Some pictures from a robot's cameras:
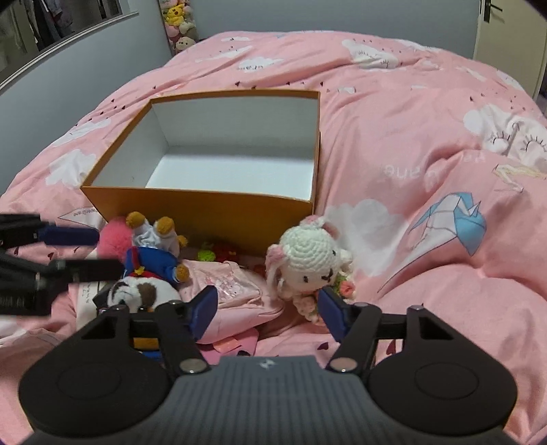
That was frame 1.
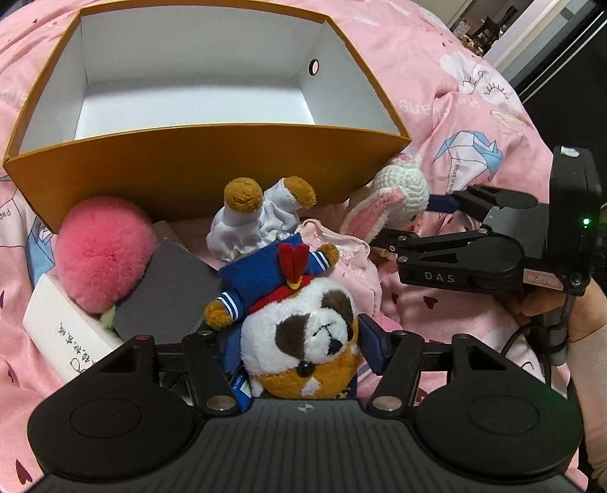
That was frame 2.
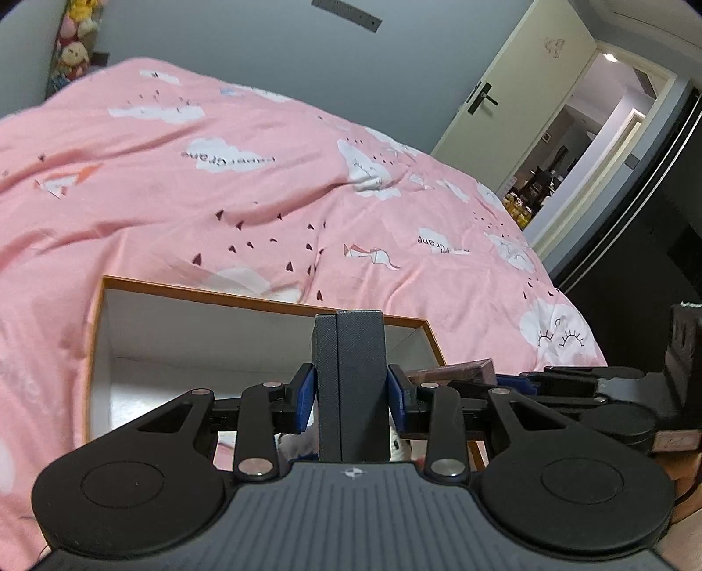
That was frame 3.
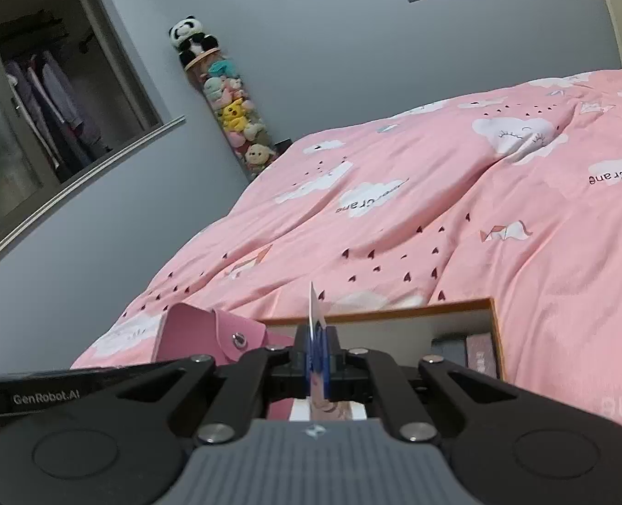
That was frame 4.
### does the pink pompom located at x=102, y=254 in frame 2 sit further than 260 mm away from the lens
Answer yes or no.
No

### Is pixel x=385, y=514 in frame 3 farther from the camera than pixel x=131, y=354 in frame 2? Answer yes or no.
No

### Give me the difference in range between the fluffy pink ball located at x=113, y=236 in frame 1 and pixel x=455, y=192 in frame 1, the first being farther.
Roughly 77 mm

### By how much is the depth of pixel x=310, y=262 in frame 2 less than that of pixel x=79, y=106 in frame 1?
1091 mm

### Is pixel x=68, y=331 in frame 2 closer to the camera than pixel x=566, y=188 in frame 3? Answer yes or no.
Yes

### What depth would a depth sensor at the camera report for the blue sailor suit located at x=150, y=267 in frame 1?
Roughly 201 mm

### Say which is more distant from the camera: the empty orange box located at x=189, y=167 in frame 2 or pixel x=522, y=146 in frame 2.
Pixel x=522, y=146 in frame 2

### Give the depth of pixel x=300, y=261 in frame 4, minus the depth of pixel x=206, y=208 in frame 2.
378 mm

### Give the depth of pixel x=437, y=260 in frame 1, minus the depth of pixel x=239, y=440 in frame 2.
155 mm

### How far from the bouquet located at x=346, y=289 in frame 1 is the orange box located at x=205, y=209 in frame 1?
Roughly 161 mm

